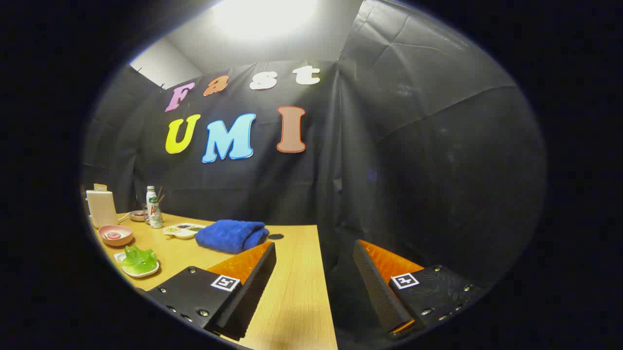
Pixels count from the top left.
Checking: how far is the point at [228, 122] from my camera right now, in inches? 23.6in.
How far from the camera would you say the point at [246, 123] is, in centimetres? 59.9cm.
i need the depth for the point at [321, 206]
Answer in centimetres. 64.1cm.
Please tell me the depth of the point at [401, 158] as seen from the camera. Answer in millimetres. 502mm.
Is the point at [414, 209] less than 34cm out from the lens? Nope.
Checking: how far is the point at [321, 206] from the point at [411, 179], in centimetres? 36.5cm.
